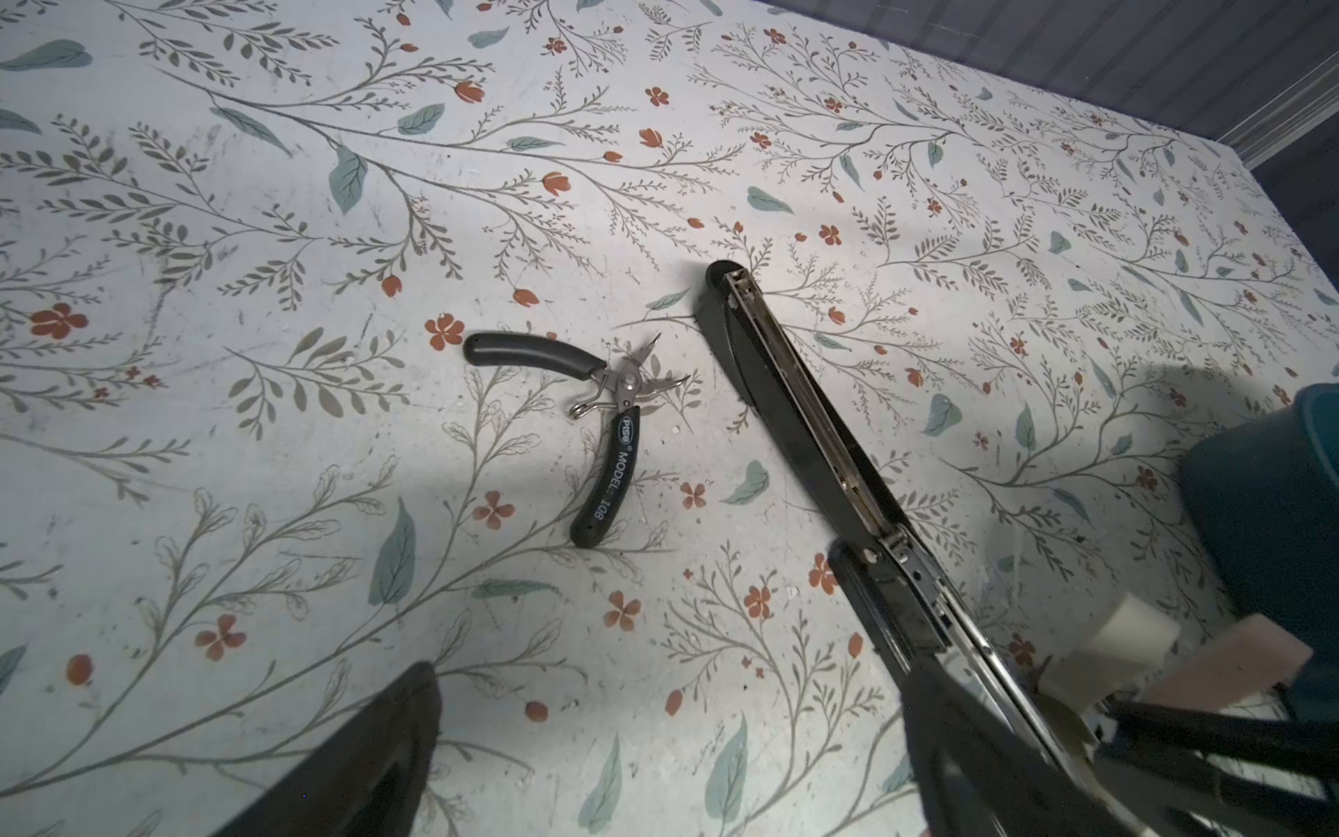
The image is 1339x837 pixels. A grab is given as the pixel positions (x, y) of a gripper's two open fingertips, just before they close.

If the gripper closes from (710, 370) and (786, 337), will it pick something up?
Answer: No

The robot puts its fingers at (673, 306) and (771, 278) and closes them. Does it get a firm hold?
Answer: No

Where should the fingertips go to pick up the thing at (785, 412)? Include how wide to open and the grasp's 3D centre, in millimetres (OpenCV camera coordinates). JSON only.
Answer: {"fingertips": [[752, 469], [853, 424]], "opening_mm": 63, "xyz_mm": [65, 12, 226]}

